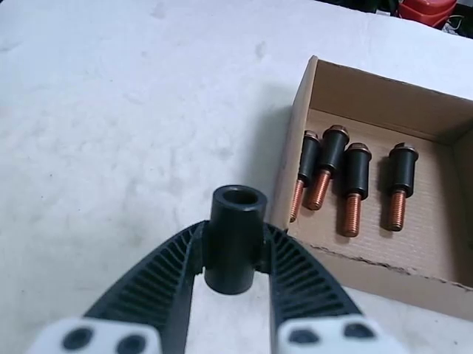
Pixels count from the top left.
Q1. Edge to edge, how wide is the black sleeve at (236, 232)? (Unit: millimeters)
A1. 20

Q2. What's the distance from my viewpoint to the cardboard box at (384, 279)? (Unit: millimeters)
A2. 183

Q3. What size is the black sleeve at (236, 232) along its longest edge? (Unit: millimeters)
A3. 42

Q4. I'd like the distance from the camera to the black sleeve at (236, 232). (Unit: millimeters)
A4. 118

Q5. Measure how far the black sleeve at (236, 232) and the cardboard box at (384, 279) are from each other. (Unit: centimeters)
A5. 11

